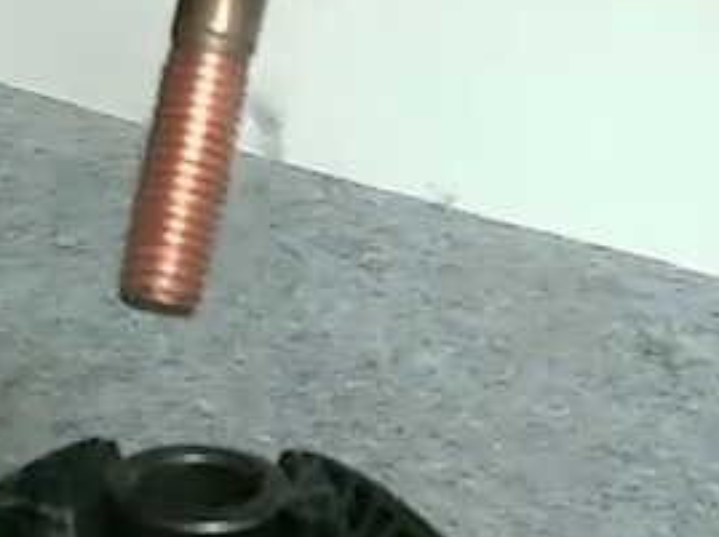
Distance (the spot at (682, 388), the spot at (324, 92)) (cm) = 20.7
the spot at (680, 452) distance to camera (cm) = 35.5
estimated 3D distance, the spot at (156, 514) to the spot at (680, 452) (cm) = 27.1
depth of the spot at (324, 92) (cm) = 51.8
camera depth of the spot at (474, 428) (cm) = 35.1
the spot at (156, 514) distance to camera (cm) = 10.9
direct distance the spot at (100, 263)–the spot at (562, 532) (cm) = 18.7
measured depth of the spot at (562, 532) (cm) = 31.2
